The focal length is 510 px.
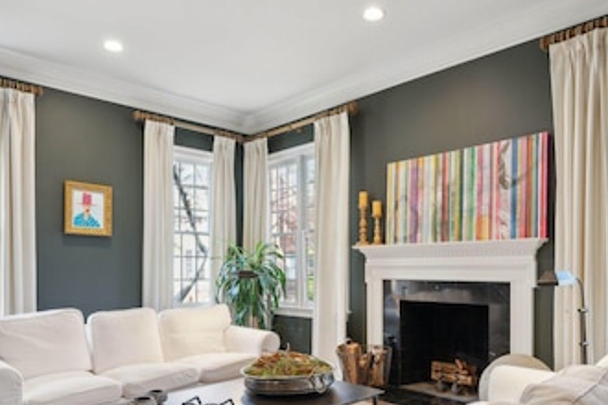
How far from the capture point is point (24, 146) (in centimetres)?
457

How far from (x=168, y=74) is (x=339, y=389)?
3.43 metres

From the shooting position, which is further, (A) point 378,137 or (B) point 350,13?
(A) point 378,137

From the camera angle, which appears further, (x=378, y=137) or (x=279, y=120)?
(x=279, y=120)

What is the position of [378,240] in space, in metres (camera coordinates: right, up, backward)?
(0.68, -0.36, -4.63)

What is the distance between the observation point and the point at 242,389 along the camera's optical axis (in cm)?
282

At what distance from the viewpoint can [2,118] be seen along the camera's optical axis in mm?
4510

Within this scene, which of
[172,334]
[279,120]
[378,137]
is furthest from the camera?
[279,120]

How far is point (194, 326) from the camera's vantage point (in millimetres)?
4148

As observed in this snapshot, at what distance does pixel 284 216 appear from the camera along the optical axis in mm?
5825

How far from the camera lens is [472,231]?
397cm

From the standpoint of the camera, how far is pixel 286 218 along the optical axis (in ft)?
19.0

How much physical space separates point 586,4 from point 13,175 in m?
4.53

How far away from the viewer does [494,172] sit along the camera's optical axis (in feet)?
12.8

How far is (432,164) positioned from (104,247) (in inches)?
125

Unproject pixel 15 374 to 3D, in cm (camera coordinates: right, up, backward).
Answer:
(-160, -96, -279)

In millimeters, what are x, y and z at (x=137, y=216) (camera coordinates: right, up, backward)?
(-1688, -169, -5299)

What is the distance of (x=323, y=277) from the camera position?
5030 mm

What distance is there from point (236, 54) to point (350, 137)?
1325 millimetres

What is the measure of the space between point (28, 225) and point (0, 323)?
137cm

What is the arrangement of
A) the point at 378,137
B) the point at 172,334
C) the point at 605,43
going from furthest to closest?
the point at 378,137 > the point at 172,334 > the point at 605,43

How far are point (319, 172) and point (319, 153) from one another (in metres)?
0.18
